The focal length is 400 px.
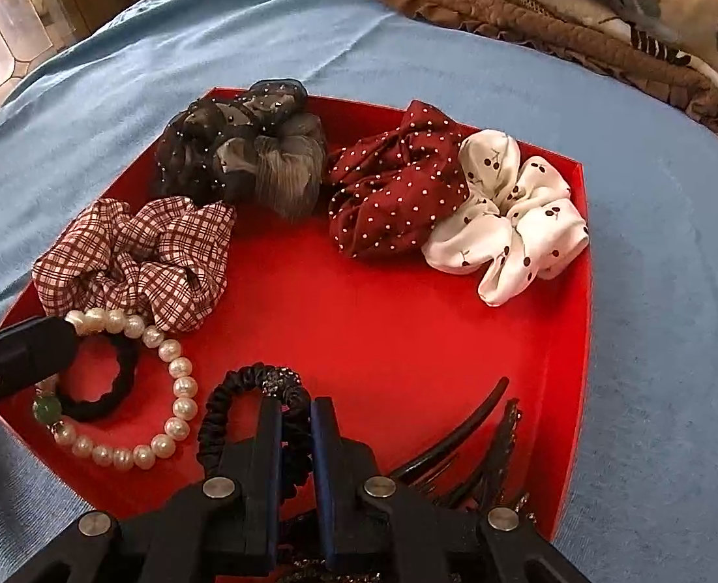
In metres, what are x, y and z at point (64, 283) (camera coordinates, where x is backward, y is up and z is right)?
(-0.132, 0.004, -0.119)

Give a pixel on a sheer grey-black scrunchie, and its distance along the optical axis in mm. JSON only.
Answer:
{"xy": [244, 159], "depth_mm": 174}

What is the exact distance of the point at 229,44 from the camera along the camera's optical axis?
368 millimetres

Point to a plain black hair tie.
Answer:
(100, 382)

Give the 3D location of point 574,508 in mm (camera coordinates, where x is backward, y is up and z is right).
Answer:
(-130, -86, 93)

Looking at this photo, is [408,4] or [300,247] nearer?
[300,247]

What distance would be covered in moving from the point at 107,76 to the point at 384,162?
1.289ft

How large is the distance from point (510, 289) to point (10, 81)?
3.444ft

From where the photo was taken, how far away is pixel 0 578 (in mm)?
89

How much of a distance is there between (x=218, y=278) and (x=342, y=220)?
6.2cm

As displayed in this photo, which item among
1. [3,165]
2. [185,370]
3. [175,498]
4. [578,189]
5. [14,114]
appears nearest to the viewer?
[175,498]

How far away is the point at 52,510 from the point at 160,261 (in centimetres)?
12.7

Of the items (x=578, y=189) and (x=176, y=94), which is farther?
(x=176, y=94)

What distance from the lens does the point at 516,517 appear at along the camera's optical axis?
70 mm

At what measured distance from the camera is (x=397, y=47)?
346mm

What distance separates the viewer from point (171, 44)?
0.39 meters

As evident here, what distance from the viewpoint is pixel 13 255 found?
0.644 ft

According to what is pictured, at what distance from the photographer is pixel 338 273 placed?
188 mm

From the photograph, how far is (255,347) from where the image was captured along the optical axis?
6.53 inches

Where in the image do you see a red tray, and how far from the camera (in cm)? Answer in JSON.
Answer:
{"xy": [426, 348], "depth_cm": 16.7}

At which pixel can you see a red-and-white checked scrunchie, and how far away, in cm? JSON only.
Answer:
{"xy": [140, 258], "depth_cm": 16.2}

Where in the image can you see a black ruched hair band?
[230, 408]

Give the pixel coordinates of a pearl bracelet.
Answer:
[165, 348]
